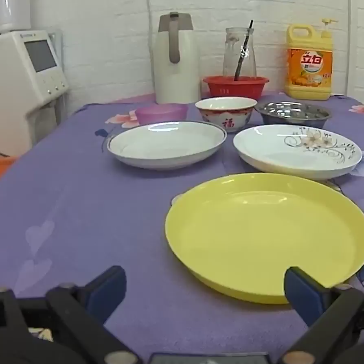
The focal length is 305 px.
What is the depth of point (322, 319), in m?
0.076
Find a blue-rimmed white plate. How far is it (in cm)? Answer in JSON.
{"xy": [166, 145], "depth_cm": 46.2}
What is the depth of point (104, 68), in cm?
84.6
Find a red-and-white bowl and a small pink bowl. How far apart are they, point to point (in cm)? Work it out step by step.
Red-and-white bowl: pixel (225, 113), depth ≈ 49.6 cm
Small pink bowl: pixel (161, 113), depth ≈ 50.5 cm
Gap in the image plane ≈ 11.0 cm
Depth gap = 50.5 − 49.6 = 0.9 cm
Total distance = √(gap in the image plane² + depth gap²) = √(11.0² + 0.9²) = 11.0 cm
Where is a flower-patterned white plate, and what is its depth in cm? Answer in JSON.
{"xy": [298, 151], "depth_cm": 44.2}
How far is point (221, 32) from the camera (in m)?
0.836
